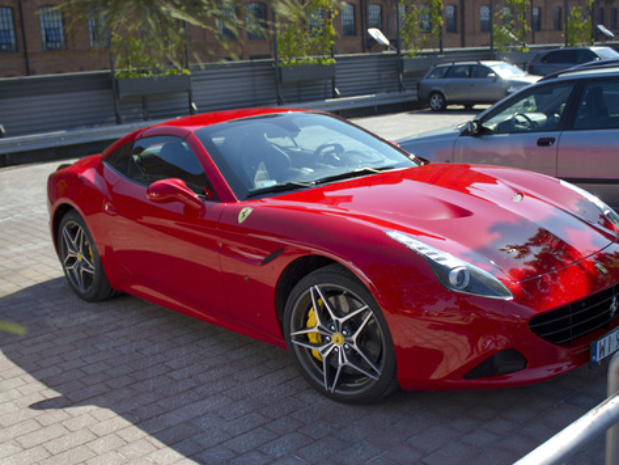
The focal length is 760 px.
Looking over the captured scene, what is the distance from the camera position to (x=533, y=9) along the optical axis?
202ft

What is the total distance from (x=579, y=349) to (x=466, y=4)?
5562 cm

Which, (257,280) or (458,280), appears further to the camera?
(257,280)

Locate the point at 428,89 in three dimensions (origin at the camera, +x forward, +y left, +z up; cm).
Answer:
(2620, -411, 492)

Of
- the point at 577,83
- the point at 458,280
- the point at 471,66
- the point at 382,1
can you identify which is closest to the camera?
the point at 458,280

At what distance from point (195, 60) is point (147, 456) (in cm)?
231

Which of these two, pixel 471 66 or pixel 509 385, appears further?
pixel 471 66

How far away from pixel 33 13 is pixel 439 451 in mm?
2673

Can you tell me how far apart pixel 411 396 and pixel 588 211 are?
169cm

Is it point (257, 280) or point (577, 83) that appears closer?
point (257, 280)

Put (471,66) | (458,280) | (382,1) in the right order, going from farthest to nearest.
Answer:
(382,1), (471,66), (458,280)

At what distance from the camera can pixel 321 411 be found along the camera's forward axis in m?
4.20

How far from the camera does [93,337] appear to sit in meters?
5.69

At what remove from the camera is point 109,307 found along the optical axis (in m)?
6.38

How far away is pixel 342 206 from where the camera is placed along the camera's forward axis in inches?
176

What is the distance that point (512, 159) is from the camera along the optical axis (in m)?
7.82

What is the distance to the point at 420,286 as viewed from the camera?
3799mm

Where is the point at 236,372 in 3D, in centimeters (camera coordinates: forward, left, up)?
(485, 47, -89)

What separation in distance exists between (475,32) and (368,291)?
184ft

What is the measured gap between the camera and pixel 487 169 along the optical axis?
5461 mm

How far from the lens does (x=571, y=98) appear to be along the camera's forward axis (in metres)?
7.58

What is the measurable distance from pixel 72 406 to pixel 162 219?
1.43 m

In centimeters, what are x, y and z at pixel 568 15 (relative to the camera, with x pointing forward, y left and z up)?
(4071, -1394, 1168)
